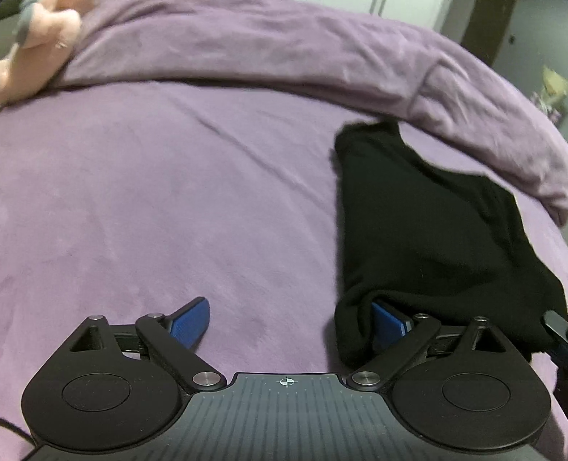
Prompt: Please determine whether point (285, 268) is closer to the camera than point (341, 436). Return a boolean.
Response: false

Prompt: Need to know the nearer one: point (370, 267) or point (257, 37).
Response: point (370, 267)

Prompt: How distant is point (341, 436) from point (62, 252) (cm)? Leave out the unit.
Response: 21.8

